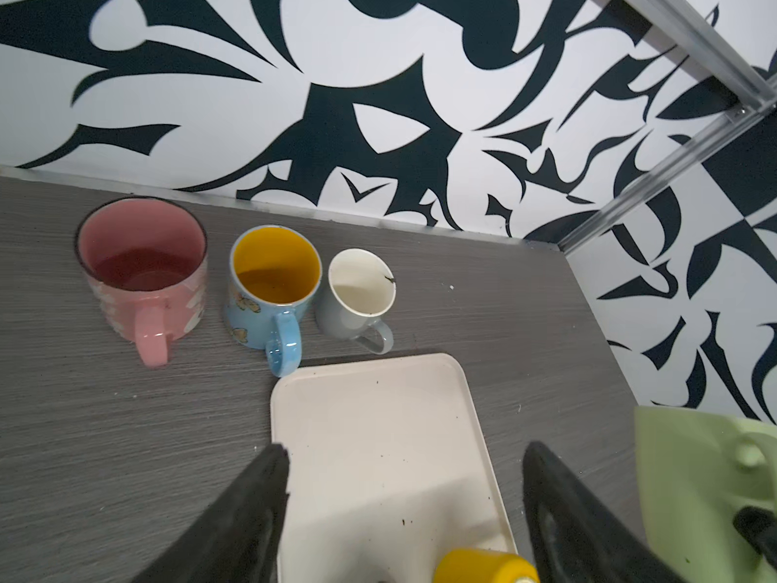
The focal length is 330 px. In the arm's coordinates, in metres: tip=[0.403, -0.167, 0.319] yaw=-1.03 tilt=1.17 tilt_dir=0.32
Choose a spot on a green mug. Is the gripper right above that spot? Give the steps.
Green mug: pixel (715, 465)
Where the gripper would land: (256, 522)
Error right in the image ~ 0.212 m
Error up in the image ~ 0.016 m
Image right, in the arm's axes = (cos(yaw), sin(yaw)) = (cos(-1.03), sin(-1.03)) = (0.515, -0.857)
Image up, in the arm's axes = (-sin(yaw), cos(yaw)) = (0.857, 0.515)
Move = error right * image right + error up * image up = 0.212 * (0.515, -0.857) + 0.016 * (0.857, 0.515) = (0.123, -0.173) m
Target = tip + move = (0.403, -0.167) + (0.123, -0.173) = (0.526, -0.340) m
Distance to move = sqrt(0.123**2 + (-0.173)**2) = 0.212 m
Lined up (within 0.02 m)? 0.212 >= 0.02, so no
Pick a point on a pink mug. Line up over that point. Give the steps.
Pink mug: pixel (140, 242)
Where the gripper would land: (256, 522)
Error right in the image ~ -0.161 m
Error up in the image ~ 0.192 m
Image right, in the arm's axes = (cos(yaw), sin(yaw)) = (cos(-1.03), sin(-1.03)) = (0.515, -0.857)
Image up, in the arm's axes = (-sin(yaw), cos(yaw)) = (0.857, 0.515)
Move = error right * image right + error up * image up = -0.161 * (0.515, -0.857) + 0.192 * (0.857, 0.515) = (0.082, 0.237) m
Target = tip + move = (0.403, -0.167) + (0.082, 0.237) = (0.485, 0.070) m
Distance to move = sqrt(0.082**2 + 0.237**2) = 0.251 m
Lined up already (within 0.02 m)? 0.251 >= 0.02, so no
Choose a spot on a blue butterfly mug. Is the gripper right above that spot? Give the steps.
Blue butterfly mug: pixel (274, 265)
Where the gripper would land: (256, 522)
Error right in the image ~ -0.044 m, after correcting for the viewing angle (in raw pixels, the point is right of the landing spot)
Error up in the image ~ 0.211 m
Image right, in the arm's axes = (cos(yaw), sin(yaw)) = (cos(-1.03), sin(-1.03)) = (0.515, -0.857)
Image up, in the arm's axes = (-sin(yaw), cos(yaw)) = (0.857, 0.515)
Move = error right * image right + error up * image up = -0.044 * (0.515, -0.857) + 0.211 * (0.857, 0.515) = (0.158, 0.146) m
Target = tip + move = (0.403, -0.167) + (0.158, 0.146) = (0.561, -0.021) m
Distance to move = sqrt(0.158**2 + 0.146**2) = 0.215 m
Lined up (within 0.02 m)? 0.215 >= 0.02, so no
